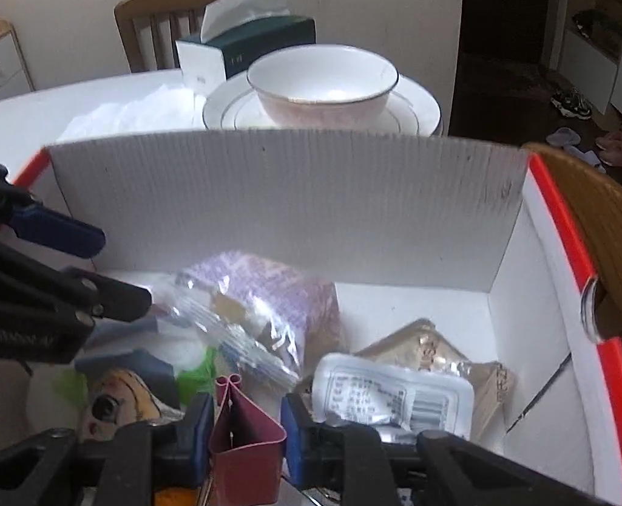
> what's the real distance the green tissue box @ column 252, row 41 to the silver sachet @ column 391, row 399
40.5 cm
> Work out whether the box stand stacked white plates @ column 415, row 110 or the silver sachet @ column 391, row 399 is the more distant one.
the box stand stacked white plates
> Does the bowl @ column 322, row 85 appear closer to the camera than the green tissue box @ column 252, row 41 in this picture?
yes
